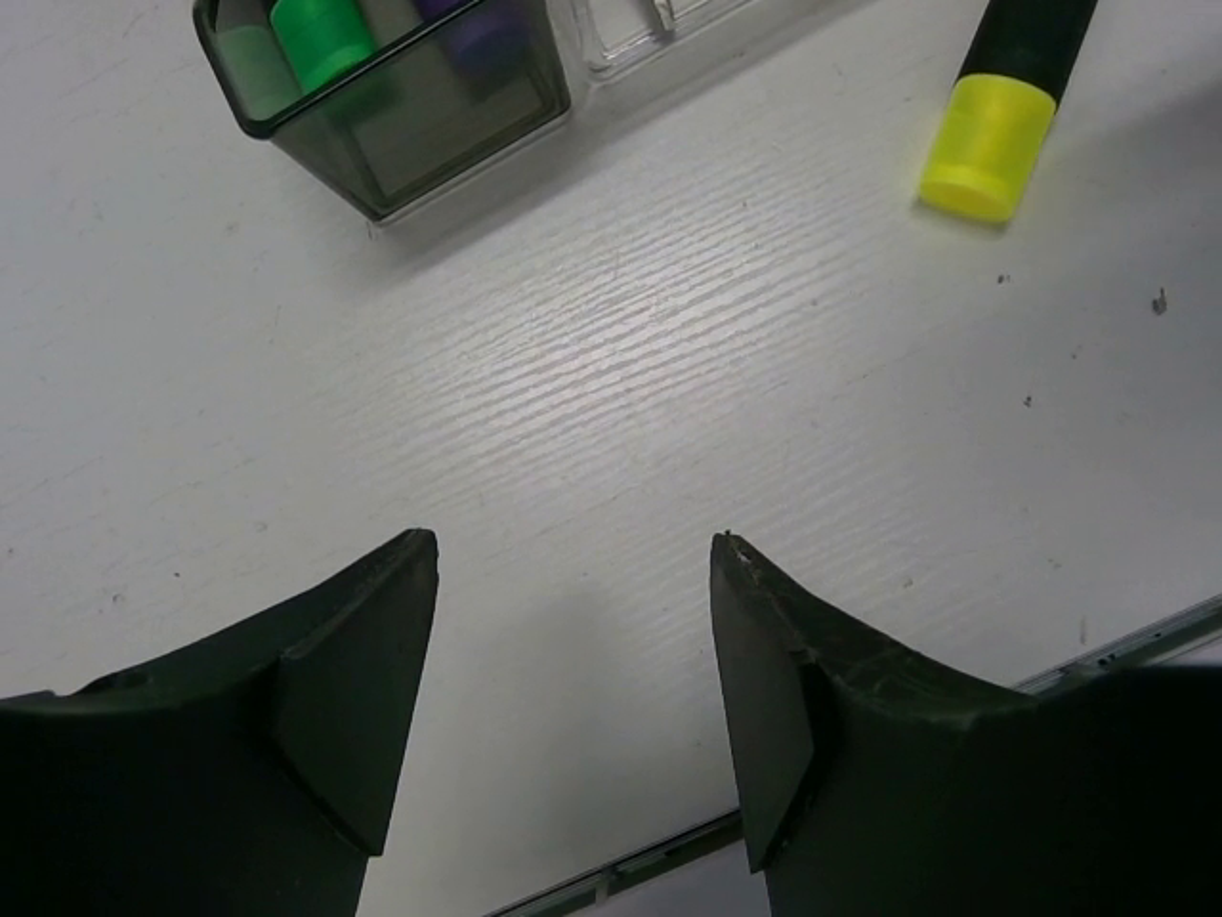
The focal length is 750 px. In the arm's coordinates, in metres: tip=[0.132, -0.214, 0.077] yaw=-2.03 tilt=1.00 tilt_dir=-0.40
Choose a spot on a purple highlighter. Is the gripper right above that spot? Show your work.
Purple highlighter: at (485, 39)
Spot straight below the gripper: (599, 549)
Offset right in the picture ≈ -0.024 m
Offset up in the picture ≈ 0.122 m
Picture right, in the arm's axes = (cos(yaw), sin(yaw)) = (cos(-2.03), sin(-2.03)) = (-0.443, -0.896)
Picture up, in the arm's axes = (-sin(yaw), cos(yaw)) = (0.896, -0.443)
Move = offset right * picture right + offset up * picture up = -0.024 * (-0.443, -0.896) + 0.122 * (0.896, -0.443) = (0.120, -0.033) m
New position = tip + move = (0.132, -0.214) + (0.120, -0.033) = (0.252, -0.247) m
Distance to move = sqrt(0.120^2 + (-0.033)^2) = 0.124 m
Lined up (within 0.02 m)? 0.124 >= 0.02, so no
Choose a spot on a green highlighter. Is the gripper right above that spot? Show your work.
Green highlighter: at (325, 37)
Spot straight below the gripper: (599, 549)
Offset right in the picture ≈ -0.081 m
Offset up in the picture ≈ 0.151 m
Picture right, in the arm's axes = (cos(yaw), sin(yaw)) = (cos(-2.03), sin(-2.03)) = (-0.443, -0.896)
Picture up, in the arm's axes = (-sin(yaw), cos(yaw)) = (0.896, -0.443)
Move = offset right * picture right + offset up * picture up = -0.081 * (-0.443, -0.896) + 0.151 * (0.896, -0.443) = (0.171, 0.006) m
New position = tip + move = (0.132, -0.214) + (0.171, 0.006) = (0.303, -0.208) m
Distance to move = sqrt(0.171^2 + 0.006^2) = 0.171 m
Lined up (within 0.02 m)? 0.171 >= 0.02, so no
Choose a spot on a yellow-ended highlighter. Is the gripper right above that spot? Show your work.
Yellow-ended highlighter: at (1020, 62)
Spot straight below the gripper: (599, 549)
Offset right in the picture ≈ 0.113 m
Offset up in the picture ≈ 0.128 m
Picture right, in the arm's axes = (cos(yaw), sin(yaw)) = (cos(-2.03), sin(-2.03)) = (-0.443, -0.896)
Picture up, in the arm's axes = (-sin(yaw), cos(yaw)) = (0.896, -0.443)
Move = offset right * picture right + offset up * picture up = 0.113 * (-0.443, -0.896) + 0.128 * (0.896, -0.443) = (0.065, -0.158) m
New position = tip + move = (0.132, -0.214) + (0.065, -0.158) = (0.197, -0.372) m
Distance to move = sqrt(0.065^2 + (-0.158)^2) = 0.171 m
Lined up (within 0.02 m)? 0.171 >= 0.02, so no
